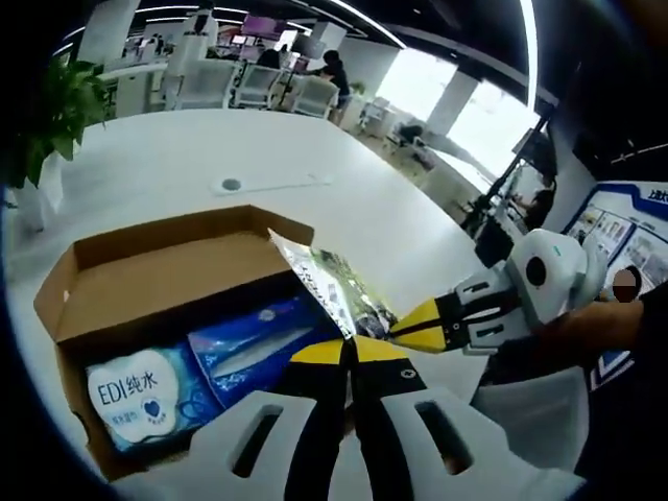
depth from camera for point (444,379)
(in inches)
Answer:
Around 11.2 in.
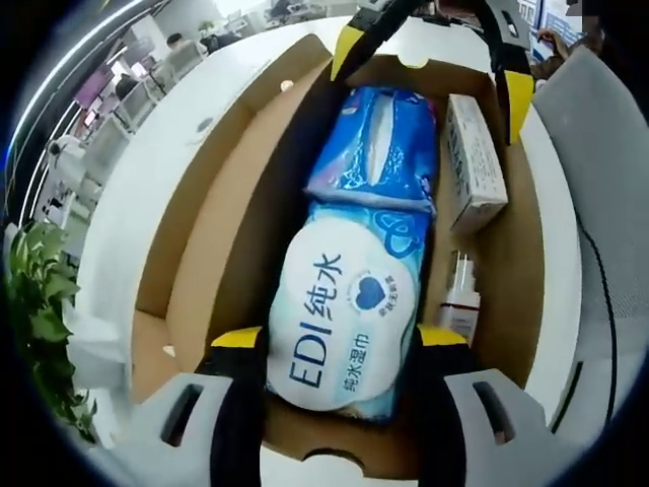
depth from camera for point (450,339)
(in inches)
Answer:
Around 3.2 in.
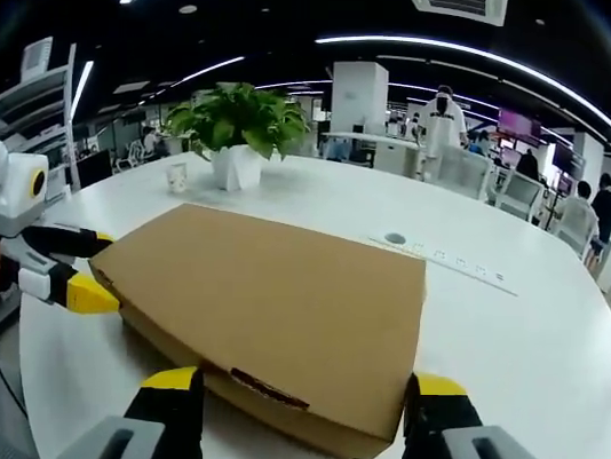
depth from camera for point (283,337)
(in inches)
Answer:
Around 4.3 in.
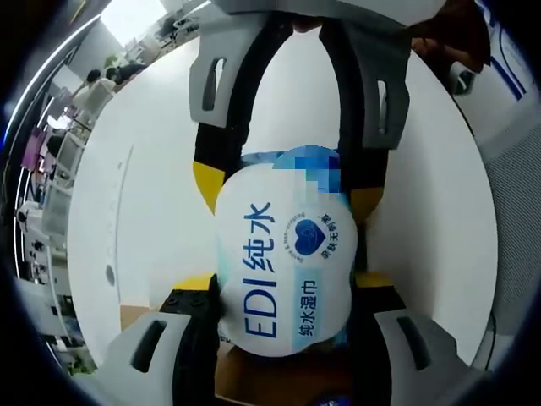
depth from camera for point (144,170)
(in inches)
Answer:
Around 8.6 in.
